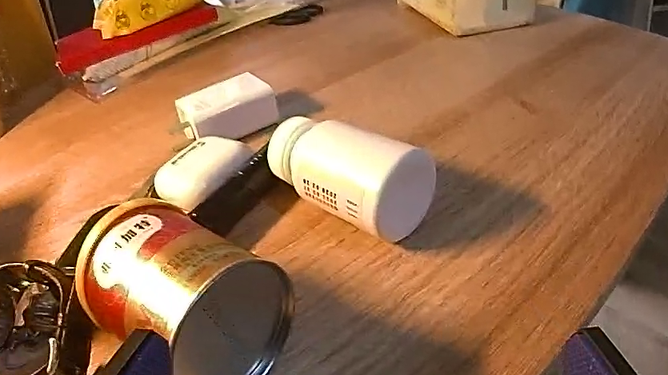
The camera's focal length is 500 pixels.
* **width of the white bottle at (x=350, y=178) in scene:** 4.0 cm
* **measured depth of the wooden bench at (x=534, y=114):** 29.9 cm
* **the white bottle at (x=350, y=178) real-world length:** 8.3 cm
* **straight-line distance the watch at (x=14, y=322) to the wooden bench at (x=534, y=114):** 31.1 cm
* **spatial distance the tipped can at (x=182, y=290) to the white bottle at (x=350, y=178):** 9.0 cm
